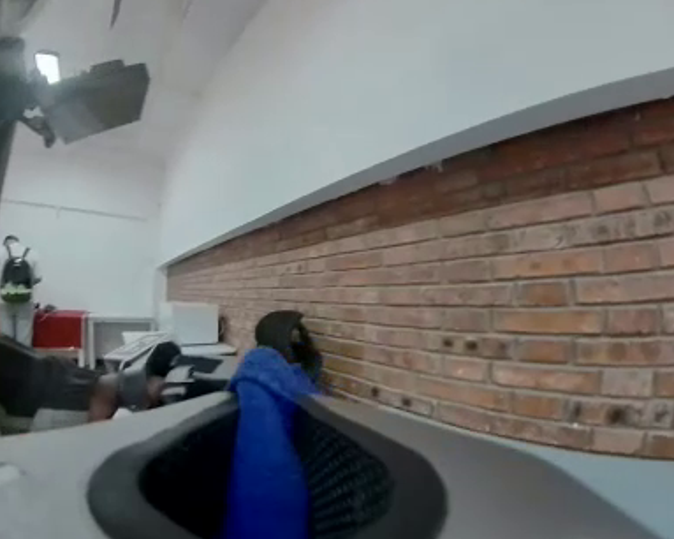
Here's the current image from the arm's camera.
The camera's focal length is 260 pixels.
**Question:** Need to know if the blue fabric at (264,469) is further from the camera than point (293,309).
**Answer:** No

